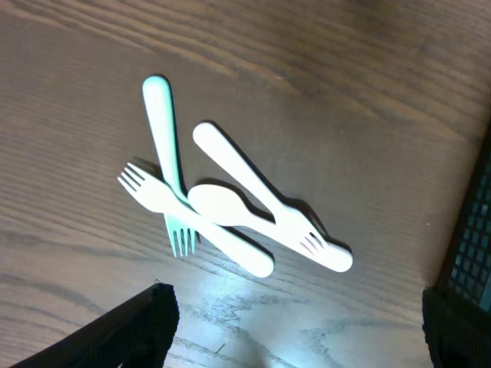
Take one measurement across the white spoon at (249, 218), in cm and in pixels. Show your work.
Real size ~ 16.1 cm
Edges: (189, 191), (351, 264)
Size in pixels = sqrt((351 - 189)**2 + (264 - 191)**2) = 178 px
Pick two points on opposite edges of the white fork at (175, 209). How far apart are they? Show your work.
Real size ~ 16.1 cm
Edges: (120, 173), (270, 272)
Size in pixels = sqrt((270 - 120)**2 + (272 - 173)**2) = 180 px
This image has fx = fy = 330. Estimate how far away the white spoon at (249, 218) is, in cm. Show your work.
Depth = focal length * real size / size in pixels = 330 * 16.1 / 178 = 29.8 cm
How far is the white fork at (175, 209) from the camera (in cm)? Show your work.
Depth = focal length * real size / size in pixels = 330 * 16.1 / 180 = 29.5 cm
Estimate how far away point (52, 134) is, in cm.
29.7
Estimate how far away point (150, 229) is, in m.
0.305
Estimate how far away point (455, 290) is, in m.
0.283
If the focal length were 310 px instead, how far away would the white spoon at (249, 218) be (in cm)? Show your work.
Depth = focal length * real size / size in pixels = 310 * 16.1 / 178 = 28.0 cm
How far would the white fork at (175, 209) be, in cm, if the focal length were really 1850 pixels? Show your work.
Depth = focal length * real size / size in pixels = 1850 * 16.1 / 180 = 165.5 cm
